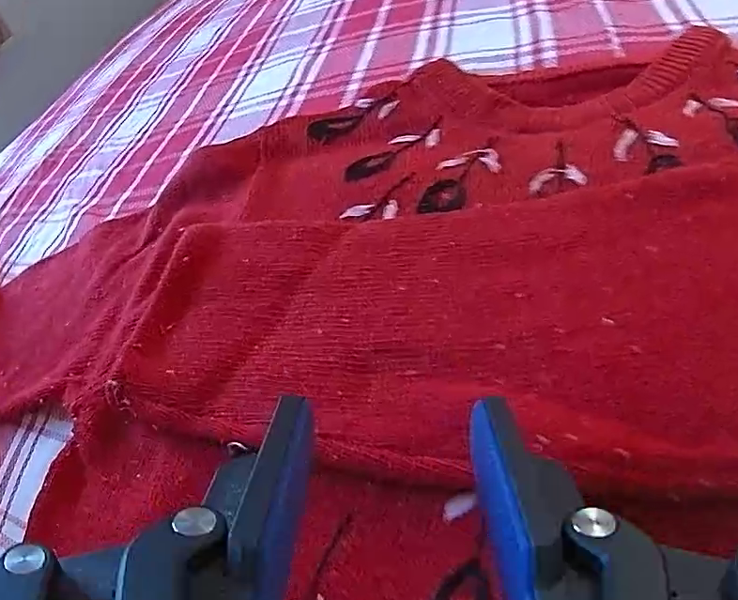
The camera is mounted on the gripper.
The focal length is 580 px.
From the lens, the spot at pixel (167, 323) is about two hundred thirty-two millimetres away.
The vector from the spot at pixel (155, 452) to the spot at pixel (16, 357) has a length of one hundred fifty-six millimetres.
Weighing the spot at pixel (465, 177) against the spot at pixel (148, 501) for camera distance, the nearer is the spot at pixel (148, 501).
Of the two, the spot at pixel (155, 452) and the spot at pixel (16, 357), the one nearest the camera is the spot at pixel (155, 452).
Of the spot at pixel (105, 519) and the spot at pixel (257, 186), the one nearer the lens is the spot at pixel (105, 519).
